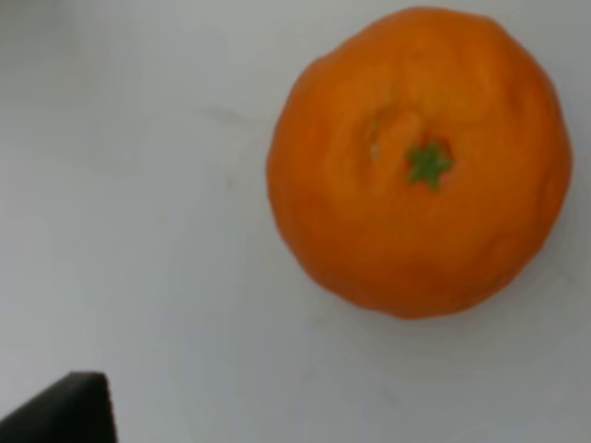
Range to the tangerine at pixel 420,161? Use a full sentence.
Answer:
The camera is separated from the tangerine at pixel 420,161 by 15.4 cm.
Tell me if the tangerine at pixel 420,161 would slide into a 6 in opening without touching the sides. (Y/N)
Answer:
Y
